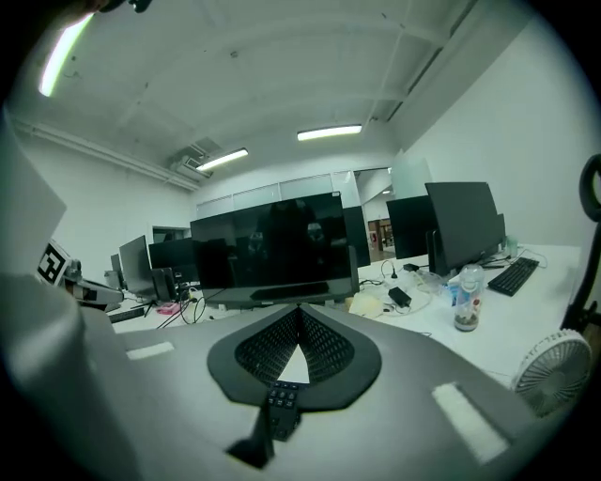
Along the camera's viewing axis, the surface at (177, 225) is 2.82 m out.
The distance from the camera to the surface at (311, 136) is 2.19 m.
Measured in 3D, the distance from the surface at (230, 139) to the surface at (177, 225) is 2.46 m.
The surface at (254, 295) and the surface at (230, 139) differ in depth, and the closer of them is the surface at (254, 295).
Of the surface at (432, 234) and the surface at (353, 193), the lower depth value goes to the surface at (432, 234).
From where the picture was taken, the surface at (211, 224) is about 0.50 m away.
